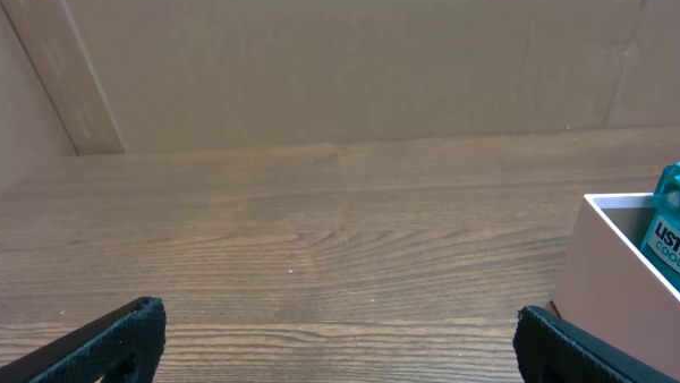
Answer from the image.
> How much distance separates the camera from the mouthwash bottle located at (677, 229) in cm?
21.8 cm
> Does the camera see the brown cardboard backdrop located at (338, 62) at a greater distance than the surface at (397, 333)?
yes
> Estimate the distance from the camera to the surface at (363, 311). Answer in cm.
30.7 cm
